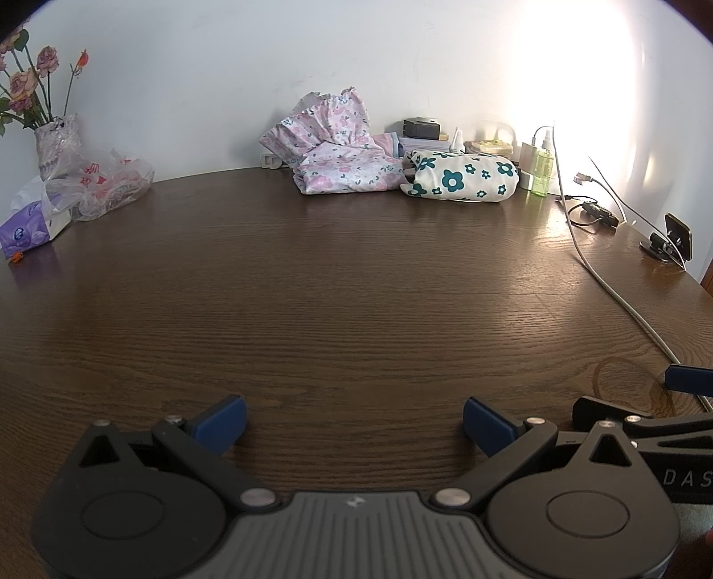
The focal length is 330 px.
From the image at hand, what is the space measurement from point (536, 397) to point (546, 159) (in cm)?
53.6

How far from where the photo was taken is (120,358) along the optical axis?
0.198 m

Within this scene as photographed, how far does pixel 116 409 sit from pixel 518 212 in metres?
0.518

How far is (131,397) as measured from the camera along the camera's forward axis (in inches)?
6.82

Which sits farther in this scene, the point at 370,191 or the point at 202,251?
the point at 370,191

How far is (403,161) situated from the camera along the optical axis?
524 millimetres

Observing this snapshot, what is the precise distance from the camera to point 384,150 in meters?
0.529

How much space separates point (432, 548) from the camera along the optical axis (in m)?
0.045

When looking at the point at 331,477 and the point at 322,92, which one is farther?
the point at 322,92

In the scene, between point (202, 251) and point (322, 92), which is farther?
point (322, 92)

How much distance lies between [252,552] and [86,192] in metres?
0.722

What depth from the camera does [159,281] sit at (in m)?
0.280

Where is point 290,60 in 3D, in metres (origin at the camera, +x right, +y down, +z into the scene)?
(-0.137, -0.522, 0.506)

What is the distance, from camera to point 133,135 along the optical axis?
56.2 cm

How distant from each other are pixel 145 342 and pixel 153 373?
1.45 inches

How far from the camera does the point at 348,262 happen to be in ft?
0.982

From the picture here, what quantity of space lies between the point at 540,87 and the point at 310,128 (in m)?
0.524

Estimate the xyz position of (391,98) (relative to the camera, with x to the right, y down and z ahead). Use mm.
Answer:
(66, -450, 562)

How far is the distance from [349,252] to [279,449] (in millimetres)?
207

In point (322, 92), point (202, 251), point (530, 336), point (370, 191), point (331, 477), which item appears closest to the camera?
point (331, 477)

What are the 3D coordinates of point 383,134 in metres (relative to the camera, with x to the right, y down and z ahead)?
(0.047, -0.346, 0.547)

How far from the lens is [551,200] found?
50.6 cm

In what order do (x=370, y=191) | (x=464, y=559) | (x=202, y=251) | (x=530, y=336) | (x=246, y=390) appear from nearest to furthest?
(x=464, y=559)
(x=246, y=390)
(x=530, y=336)
(x=202, y=251)
(x=370, y=191)
